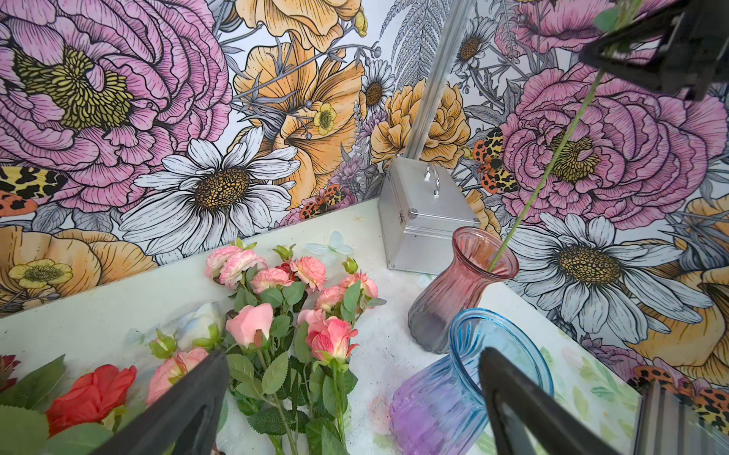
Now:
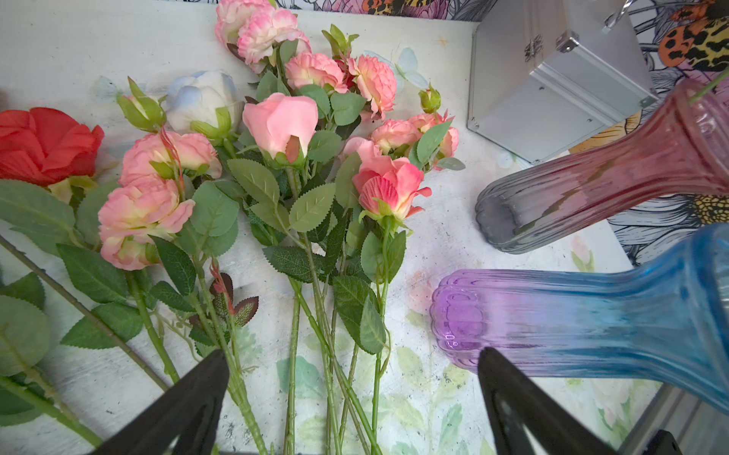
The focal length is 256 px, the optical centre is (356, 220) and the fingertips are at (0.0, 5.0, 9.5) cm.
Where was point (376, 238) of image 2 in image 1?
[331, 380]
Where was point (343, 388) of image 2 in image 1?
out of view
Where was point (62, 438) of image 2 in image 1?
out of view
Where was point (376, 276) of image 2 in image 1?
[336, 412]
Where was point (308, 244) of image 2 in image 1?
[278, 401]
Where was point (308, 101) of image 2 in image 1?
[265, 304]
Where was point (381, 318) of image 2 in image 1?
[343, 446]
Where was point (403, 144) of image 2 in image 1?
[337, 302]
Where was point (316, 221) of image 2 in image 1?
[280, 382]
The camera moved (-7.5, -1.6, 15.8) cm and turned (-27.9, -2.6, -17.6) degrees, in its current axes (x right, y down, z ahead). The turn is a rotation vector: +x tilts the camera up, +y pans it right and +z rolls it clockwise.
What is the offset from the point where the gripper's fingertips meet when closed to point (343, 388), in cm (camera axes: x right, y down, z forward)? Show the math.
Match in image 1: out of view, so can't triangulate
Depth: about 22.5 cm
Right of the camera: about -1.2 cm
Down from the camera: about 13.9 cm
From the fingertips = (right, down, depth) - fingertips = (-1.2, 13.9, 22.5) - (0.0, 5.0, 9.5) = (-1.2, 8.9, 13.0) cm
Is that point where the fingertips would close? no
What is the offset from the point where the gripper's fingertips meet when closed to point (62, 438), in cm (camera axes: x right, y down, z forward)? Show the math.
Match in image 1: out of view, so can't triangulate
Depth: about 17.9 cm
Right of the camera: about -20.6 cm
Down from the camera: about 14.4 cm
From the fingertips = (right, down, depth) - fingertips = (-20.6, 14.4, 17.9) - (0.0, 5.0, 9.5) = (-20.6, 9.4, 8.4) cm
Is that point where the fingertips would close? no
